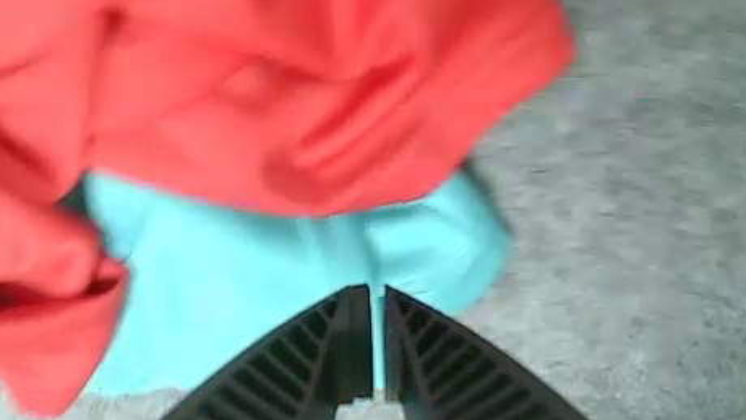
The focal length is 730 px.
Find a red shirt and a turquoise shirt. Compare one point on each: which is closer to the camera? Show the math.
Red shirt: at (222, 34), depth: about 17.3 cm
Turquoise shirt: at (255, 279), depth: about 21.5 cm
Comparison: 17.3 < 21.5
Closer: red shirt
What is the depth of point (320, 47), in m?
0.192
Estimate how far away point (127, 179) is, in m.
0.184
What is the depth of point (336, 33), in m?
0.195
